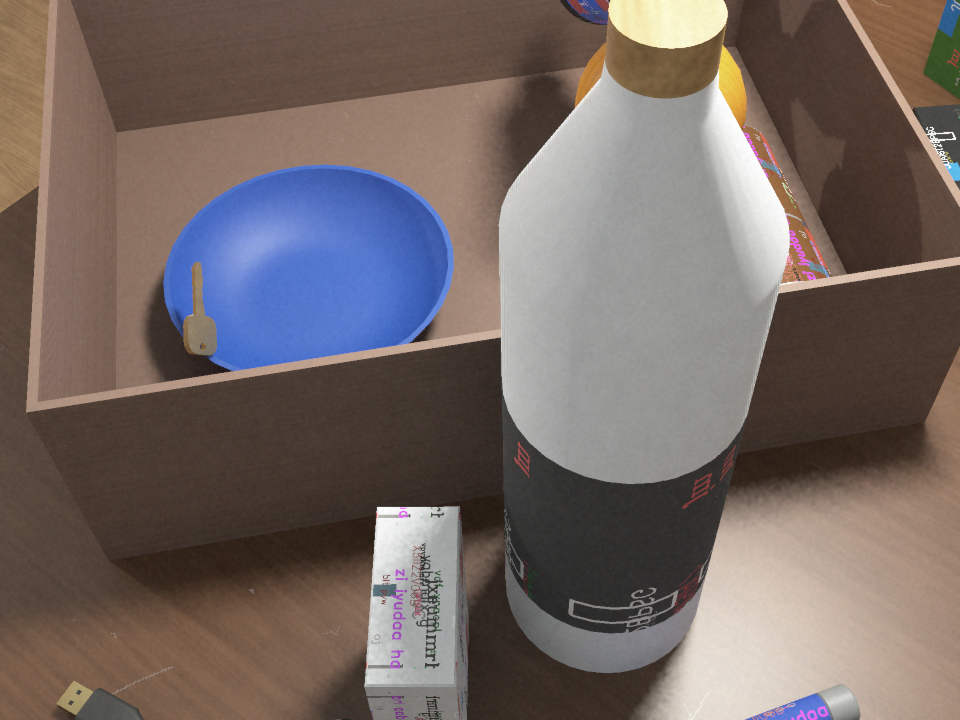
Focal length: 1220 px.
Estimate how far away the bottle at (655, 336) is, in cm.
38.2
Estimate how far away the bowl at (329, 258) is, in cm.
63.1
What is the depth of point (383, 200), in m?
0.674
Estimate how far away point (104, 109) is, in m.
0.719
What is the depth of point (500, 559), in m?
0.565
